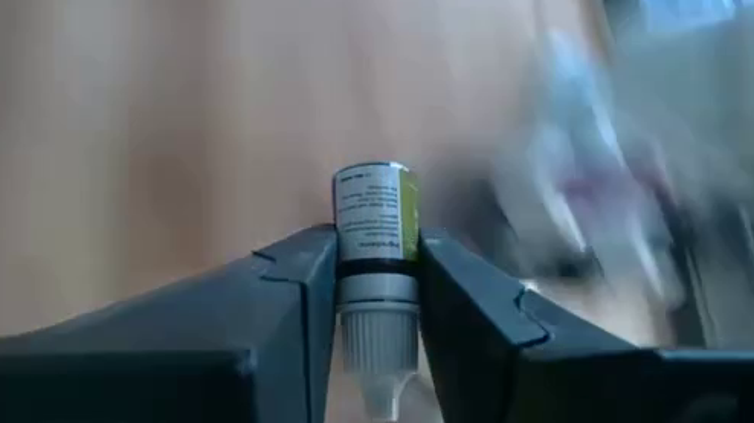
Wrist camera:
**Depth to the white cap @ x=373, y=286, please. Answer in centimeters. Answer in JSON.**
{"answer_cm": 9.4}

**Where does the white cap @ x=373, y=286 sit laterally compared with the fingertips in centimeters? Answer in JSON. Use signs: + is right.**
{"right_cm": -0.3}

